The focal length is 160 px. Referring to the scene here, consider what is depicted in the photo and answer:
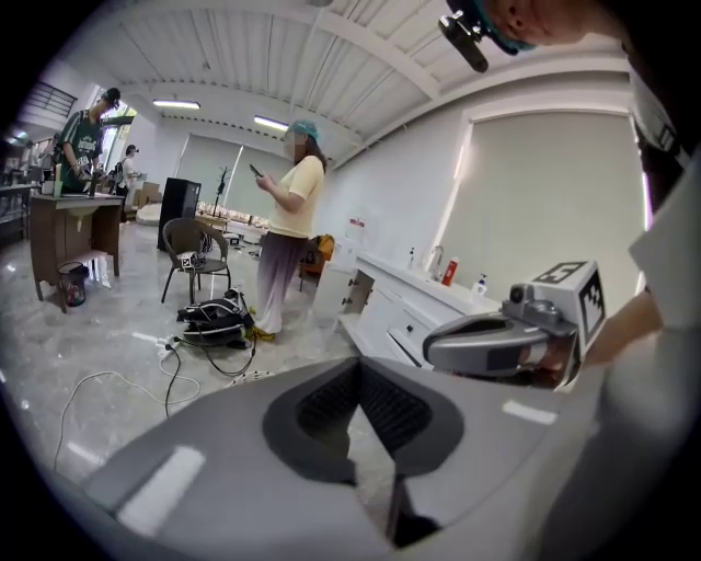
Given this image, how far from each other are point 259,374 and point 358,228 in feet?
6.51

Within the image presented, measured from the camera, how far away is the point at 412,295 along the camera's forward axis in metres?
0.81

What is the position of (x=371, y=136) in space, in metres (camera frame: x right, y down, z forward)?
(0.318, -2.583, 2.427)

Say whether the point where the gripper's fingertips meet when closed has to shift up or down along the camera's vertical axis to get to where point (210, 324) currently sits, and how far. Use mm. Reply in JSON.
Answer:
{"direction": "down", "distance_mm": 200}

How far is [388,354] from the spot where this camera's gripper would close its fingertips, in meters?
0.86

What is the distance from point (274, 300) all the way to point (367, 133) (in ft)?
10.74

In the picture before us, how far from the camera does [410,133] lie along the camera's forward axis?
5.787 feet

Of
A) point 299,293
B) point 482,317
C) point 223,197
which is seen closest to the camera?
point 482,317

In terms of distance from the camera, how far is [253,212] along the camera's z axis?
12.851 feet

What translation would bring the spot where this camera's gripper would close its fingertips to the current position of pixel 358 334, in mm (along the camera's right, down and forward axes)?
(24, 352, 1037)

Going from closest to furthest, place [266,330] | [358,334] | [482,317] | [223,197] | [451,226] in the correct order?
[482,317], [266,330], [358,334], [451,226], [223,197]

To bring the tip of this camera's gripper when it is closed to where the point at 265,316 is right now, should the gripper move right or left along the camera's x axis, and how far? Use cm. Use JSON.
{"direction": "left", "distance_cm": 58.4}

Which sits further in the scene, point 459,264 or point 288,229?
point 459,264

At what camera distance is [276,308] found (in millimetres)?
985

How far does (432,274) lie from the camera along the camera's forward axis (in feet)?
4.09

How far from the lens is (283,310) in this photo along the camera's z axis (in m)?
1.52

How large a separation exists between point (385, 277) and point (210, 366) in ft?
3.77

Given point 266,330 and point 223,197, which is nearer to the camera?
point 266,330

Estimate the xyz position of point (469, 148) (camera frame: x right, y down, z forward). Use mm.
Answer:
(1128, -1280, 1161)

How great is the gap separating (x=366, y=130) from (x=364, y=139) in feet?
0.75

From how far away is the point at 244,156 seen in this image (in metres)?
3.20

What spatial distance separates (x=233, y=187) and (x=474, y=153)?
5044 mm

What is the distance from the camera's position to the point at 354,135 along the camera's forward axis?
100.33 inches

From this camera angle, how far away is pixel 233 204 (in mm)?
3622

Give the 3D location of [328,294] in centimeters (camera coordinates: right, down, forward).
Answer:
(-20.7, 12.4, 128.4)

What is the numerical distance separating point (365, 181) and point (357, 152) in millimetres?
1044
